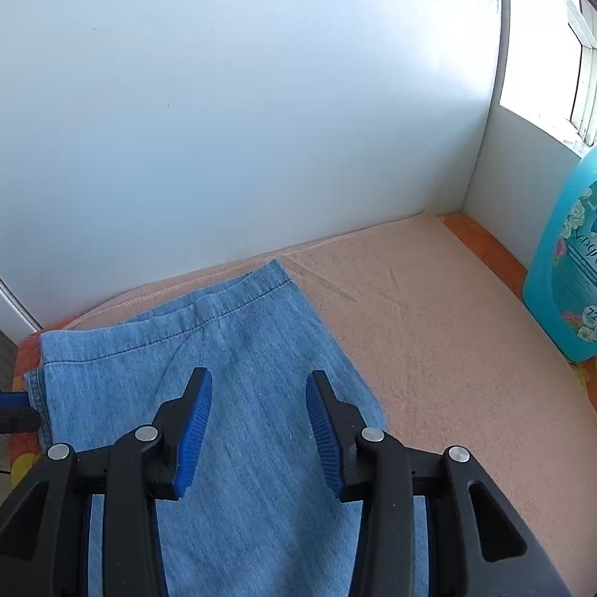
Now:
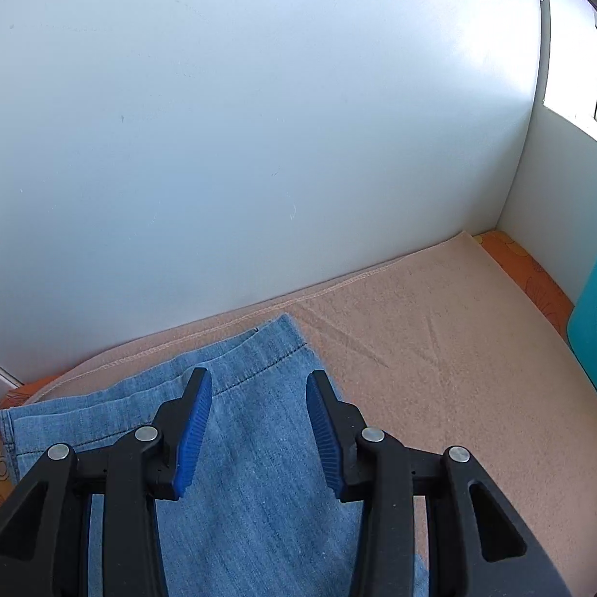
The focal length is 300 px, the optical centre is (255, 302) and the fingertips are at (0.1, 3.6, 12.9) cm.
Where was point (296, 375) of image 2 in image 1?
[284, 300]
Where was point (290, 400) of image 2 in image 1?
[279, 316]
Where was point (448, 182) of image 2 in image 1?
[409, 167]
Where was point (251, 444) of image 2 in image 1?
[249, 347]
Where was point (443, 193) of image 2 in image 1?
[405, 176]
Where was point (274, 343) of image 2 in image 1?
[267, 279]
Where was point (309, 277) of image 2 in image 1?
[293, 237]
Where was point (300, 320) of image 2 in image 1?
[286, 267]
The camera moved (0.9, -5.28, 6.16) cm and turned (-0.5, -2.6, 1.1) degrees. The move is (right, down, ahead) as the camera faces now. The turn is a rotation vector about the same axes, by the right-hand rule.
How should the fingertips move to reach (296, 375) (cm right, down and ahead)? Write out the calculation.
Match in image 1: (284, 300)
Lens distortion: small
With the camera's turn undone = (284, 300) rotated by (0.5, 2.6, -1.1) degrees = (298, 297)
Disparity in y = 297 − 375 = -78 px
Pixels from centre = 297 − 302 = -5 px
Depth = (focal length × move down − pixels from centre × move ahead) / disparity = (300 × (-5.28) − (-5) × 6.16) / (-78) = (-1584 − (-30.8)) / (-78) = -1553.2 / (-78) = 19.9 cm
Right of the camera ≈ 2.8 cm
Down from the camera ≈ 5.0 cm
From the fingertips = (right, down, depth) − fingertips = (2.8, 5.0, 19.9) − (0.1, 3.6, 12.9) = (2.7, 1.4, 7.0) cm
Would the fingertips close on that exact spot? no
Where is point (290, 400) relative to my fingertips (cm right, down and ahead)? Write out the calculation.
Match in image 1: (279, 316)
Lens distortion: small
With the camera's turn undone = (279, 316) rotated by (0.5, 2.6, -1.1) degrees = (293, 313)
Disparity in y = 313 − 400 = -87 px
Pixels from centre = 313 − 302 = 11 px
Depth = (focal length × move down − pixels from centre × move ahead) / disparity = (300 × (-5.28) − 11 × 6.16) / (-87) = (-1584 − 67.76) / (-87) = -1651.76 / (-87) = 19.0 cm
Right of the camera ≈ 2.3 cm
Down from the camera ≈ 6.5 cm
From the fingertips = (right, down, depth) − fingertips = (2.3, 6.5, 19.0) − (0.1, 3.6, 12.9) = (2.2, 2.9, 6.1) cm
Would the fingertips close on that exact spot? no
